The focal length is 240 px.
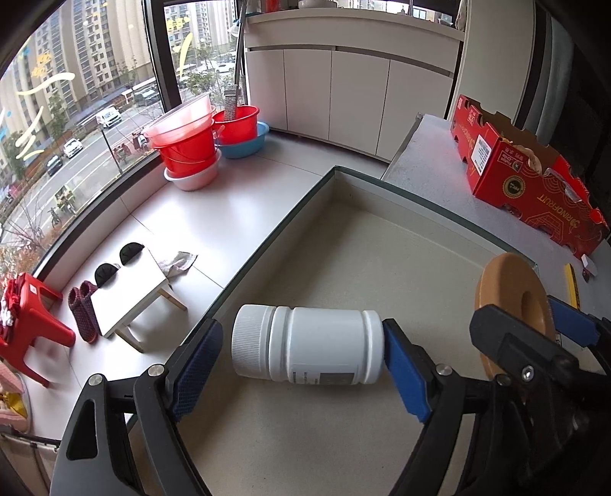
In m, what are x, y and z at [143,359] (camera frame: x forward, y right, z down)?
(0.608, -0.523, 0.334)

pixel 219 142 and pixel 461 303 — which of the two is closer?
pixel 461 303

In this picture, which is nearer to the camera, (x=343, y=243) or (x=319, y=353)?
(x=319, y=353)

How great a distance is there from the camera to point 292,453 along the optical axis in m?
0.094

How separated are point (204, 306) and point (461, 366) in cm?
75.1

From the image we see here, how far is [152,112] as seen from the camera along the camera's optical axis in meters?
0.899

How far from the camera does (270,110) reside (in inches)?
48.61

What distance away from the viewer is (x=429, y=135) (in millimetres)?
320

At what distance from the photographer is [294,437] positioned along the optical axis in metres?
0.099

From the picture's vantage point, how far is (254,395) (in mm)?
113

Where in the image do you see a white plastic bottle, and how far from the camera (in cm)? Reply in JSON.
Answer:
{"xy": [306, 352], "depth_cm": 9.4}

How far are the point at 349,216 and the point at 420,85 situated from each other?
3.197 ft

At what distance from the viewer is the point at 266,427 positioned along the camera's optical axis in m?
0.102

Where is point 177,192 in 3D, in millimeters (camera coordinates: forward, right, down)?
(1086, -648, -361)

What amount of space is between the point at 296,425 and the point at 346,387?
1.37 inches

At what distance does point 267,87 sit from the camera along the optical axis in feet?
3.627

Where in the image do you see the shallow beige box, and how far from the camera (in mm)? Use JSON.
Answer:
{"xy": [381, 236], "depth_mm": 180}

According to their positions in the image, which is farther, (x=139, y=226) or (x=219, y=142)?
(x=219, y=142)

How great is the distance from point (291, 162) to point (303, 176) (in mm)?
151
